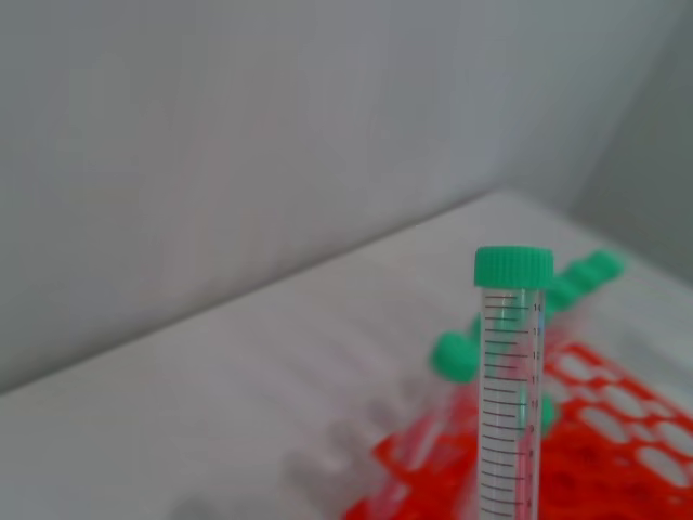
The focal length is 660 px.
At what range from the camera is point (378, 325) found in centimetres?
47.7

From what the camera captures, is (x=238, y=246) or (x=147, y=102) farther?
(x=238, y=246)

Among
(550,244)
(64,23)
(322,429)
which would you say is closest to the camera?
(64,23)

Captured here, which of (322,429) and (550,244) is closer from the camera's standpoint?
(322,429)

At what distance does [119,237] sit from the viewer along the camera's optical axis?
1.191 feet

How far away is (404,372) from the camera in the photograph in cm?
44.2

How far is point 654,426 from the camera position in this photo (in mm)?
401

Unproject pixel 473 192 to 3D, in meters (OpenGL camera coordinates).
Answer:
(0.149, 0.079, -0.735)

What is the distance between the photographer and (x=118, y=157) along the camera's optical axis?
1.098 ft

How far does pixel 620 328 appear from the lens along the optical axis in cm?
58.9

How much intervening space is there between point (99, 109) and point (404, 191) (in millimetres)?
338

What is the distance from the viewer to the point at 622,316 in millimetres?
610

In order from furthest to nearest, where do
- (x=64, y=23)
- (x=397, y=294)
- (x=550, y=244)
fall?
(x=550, y=244), (x=397, y=294), (x=64, y=23)

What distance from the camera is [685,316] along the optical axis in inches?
25.76

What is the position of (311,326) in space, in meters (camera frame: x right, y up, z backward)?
(-0.019, -0.044, -0.453)

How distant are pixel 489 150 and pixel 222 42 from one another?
42.5cm

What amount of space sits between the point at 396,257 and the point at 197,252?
0.663 feet

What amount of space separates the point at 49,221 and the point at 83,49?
0.09 metres

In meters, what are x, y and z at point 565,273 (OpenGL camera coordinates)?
(0.126, -0.006, -0.370)

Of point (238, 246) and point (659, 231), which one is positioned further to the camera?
point (659, 231)

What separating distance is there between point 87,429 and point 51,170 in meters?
0.13

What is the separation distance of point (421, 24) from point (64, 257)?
29.4 centimetres

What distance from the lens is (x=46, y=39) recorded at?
0.27 m
